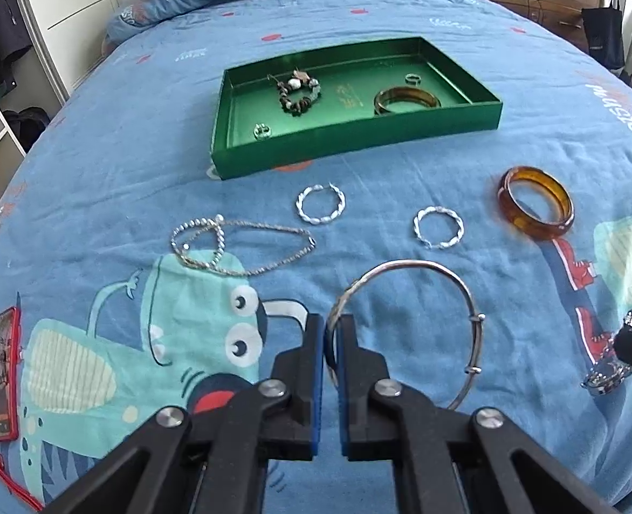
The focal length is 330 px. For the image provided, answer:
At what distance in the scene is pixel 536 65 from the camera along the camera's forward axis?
0.398 m

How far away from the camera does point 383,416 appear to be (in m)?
0.075

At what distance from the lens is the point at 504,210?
0.783 feet

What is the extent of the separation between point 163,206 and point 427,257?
248 millimetres

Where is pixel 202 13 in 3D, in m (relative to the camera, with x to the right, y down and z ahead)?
(-0.421, -0.857, 0.897)

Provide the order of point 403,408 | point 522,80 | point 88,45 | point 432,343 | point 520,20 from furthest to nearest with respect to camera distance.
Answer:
1. point 88,45
2. point 520,20
3. point 522,80
4. point 432,343
5. point 403,408

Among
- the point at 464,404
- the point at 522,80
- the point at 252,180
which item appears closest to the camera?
the point at 464,404

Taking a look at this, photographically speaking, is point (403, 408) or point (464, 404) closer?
point (403, 408)

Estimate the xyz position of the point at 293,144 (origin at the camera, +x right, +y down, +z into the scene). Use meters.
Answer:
(-0.021, -0.101, 0.287)

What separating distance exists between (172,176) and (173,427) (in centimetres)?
31.2

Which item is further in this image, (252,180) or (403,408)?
(252,180)

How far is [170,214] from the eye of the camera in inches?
11.58

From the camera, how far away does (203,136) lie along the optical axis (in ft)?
1.179

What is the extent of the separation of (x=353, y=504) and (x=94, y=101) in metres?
0.828

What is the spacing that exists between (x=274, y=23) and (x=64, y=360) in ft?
2.510

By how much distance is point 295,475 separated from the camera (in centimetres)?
17.0

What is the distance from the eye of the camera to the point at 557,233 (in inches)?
8.56

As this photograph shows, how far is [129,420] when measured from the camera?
0.199 meters

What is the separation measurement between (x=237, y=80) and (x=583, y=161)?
1.515 ft

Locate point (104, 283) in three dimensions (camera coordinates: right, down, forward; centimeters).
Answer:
(-19.7, 2.7, 26.4)

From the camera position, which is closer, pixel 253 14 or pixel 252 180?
pixel 252 180

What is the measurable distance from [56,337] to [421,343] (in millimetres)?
324

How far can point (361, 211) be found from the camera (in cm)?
26.3
